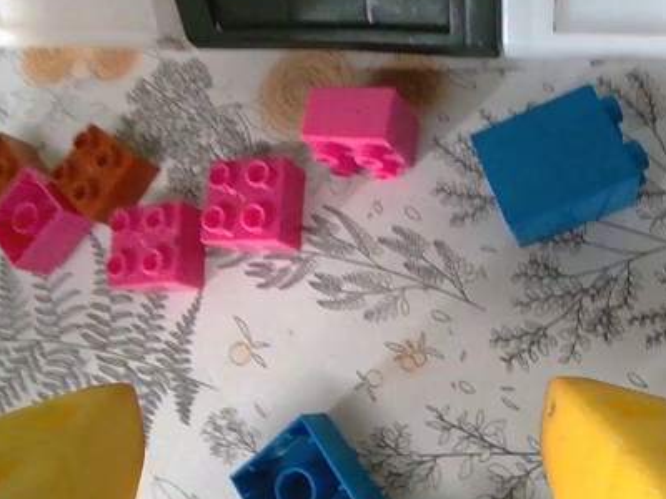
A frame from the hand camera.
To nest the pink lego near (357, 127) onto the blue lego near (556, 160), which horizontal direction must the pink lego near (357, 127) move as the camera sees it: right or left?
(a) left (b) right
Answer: b
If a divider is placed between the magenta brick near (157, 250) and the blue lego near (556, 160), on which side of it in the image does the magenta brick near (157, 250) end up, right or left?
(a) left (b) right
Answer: a
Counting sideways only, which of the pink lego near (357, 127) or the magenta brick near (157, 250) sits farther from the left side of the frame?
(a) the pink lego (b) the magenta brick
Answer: a
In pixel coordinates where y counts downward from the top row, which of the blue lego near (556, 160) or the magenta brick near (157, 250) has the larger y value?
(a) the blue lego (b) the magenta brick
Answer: b
